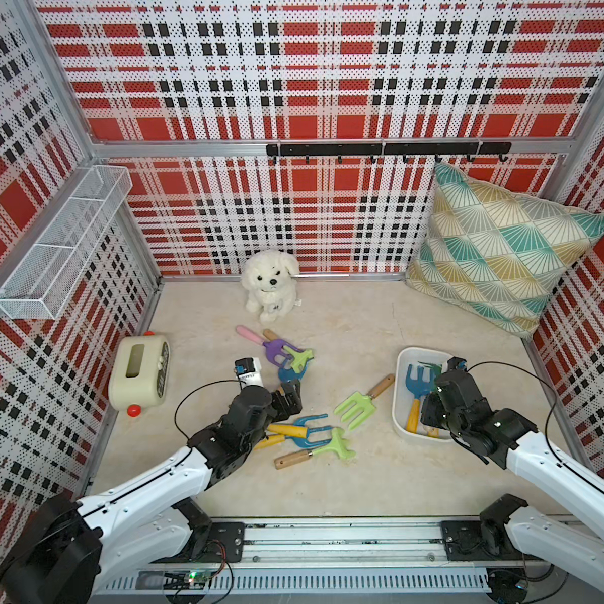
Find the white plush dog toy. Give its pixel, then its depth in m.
(268, 277), 0.990 m
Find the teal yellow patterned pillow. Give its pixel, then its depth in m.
(492, 254), 0.937 m
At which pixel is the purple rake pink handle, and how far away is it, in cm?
(277, 353), 102.8 cm
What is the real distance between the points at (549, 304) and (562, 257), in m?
0.224
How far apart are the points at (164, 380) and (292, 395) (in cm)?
41.8
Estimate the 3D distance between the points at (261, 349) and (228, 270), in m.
0.373
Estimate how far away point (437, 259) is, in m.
1.053
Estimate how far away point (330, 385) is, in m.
0.991
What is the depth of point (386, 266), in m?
1.288
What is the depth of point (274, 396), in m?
0.734
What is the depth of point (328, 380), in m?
0.986
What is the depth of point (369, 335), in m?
1.100
